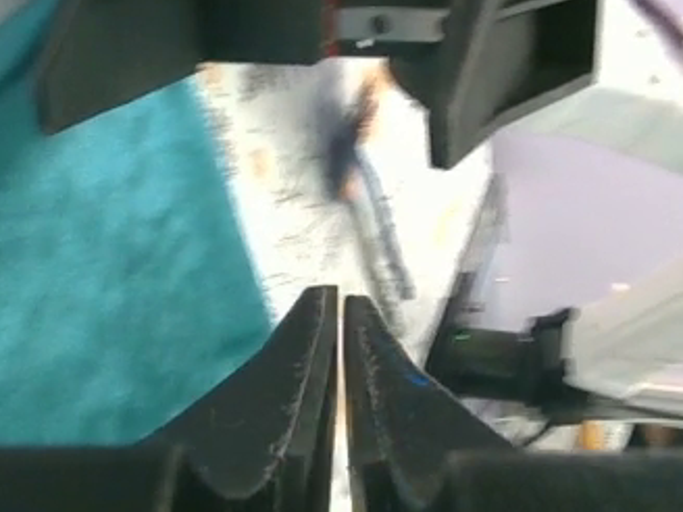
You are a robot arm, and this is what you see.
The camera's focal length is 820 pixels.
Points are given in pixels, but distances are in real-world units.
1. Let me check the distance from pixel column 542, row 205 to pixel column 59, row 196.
roughly 78.1 cm
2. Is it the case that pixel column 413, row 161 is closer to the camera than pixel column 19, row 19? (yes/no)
no
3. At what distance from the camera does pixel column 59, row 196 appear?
roughly 22.0 cm
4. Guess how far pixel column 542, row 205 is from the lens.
roughly 93.7 cm
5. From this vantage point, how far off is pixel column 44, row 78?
roughly 17.5 cm
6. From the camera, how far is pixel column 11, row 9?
roughly 20.2 cm
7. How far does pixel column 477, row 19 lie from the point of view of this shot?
roughly 15.6 cm
